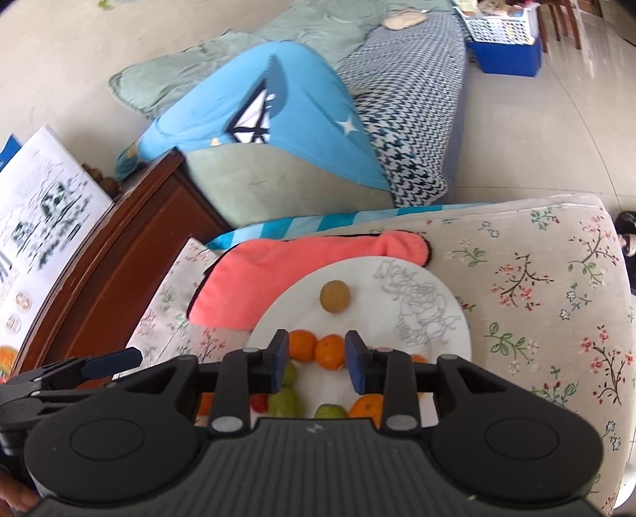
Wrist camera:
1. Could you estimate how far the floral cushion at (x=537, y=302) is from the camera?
about 18.7 centimetres
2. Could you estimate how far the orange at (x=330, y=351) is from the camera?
about 22.7 centimetres
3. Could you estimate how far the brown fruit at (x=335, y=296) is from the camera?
about 26.8 centimetres
